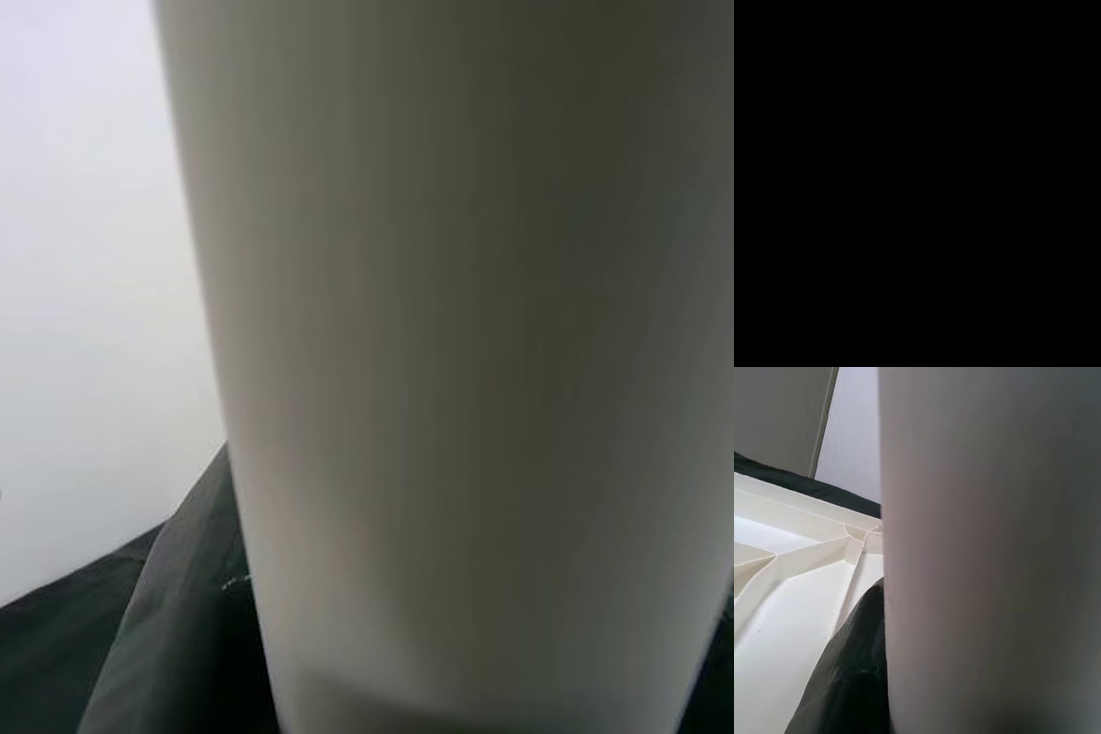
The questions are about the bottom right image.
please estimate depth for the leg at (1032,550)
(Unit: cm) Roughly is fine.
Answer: Roughly 5 centimetres.
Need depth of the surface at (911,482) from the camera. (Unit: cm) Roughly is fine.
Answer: Roughly 5 centimetres.
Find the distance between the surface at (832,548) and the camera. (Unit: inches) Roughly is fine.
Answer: Roughly 15 inches.
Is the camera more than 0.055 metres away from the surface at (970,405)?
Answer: No.
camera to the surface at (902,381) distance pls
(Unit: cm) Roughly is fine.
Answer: Roughly 5 centimetres.
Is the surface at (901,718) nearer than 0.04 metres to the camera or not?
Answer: No.
